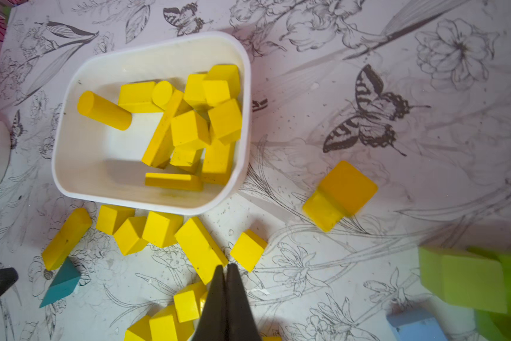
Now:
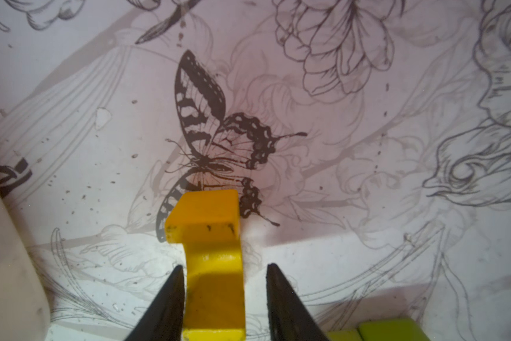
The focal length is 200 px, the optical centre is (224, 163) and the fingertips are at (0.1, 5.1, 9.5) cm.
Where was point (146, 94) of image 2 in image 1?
[341, 79]
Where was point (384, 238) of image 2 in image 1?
[488, 178]
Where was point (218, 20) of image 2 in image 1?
[387, 54]
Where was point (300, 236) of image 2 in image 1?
[420, 165]
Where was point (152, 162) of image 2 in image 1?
[333, 109]
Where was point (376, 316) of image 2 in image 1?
[484, 244]
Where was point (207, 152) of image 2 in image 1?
[367, 108]
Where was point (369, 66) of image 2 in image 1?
[473, 79]
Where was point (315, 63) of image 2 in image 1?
[438, 75]
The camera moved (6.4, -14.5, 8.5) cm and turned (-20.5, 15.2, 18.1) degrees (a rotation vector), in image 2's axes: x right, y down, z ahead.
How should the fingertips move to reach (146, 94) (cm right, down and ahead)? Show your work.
Match in image 1: (341, 79)
Lens distortion: small, but non-square pixels can throw off triangulation
Depth by eye ~ 9.4 cm
Right of the camera ~ -3.7 cm
Down from the camera ~ -3.0 cm
Offset = (right, down, depth) - fingertips = (-3.7, -3.0, 9.4) - (0.1, 5.1, 9.5) = (-3.8, -8.1, -0.1) cm
Between the fingers? no
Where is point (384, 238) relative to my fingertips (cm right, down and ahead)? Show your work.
Match in image 1: (488, 178)
Lens distortion: small
With the camera's turn undone = (488, 178) rotated by (20.5, -15.2, -18.1) degrees = (379, 47)
Parallax in y = 47 - 238 = -191 px
Pixels from centre = 47 - 163 = -116 px
Depth = (focal length * move down - pixels from centre * move ahead) / parallax = (200 * (-14.5) - (-116) * 8.5) / (-191) = (-2900 - (-986)) / (-191) = -1914 / (-191) = 10.0 cm
Right of the camera ~ 8.0 cm
Down from the camera ~ 3.5 cm
Offset = (right, down, depth) - fingertips = (8.0, 3.5, 10.0) - (0.1, 5.1, 9.5) = (7.9, -1.6, 0.5) cm
Between the fingers? no
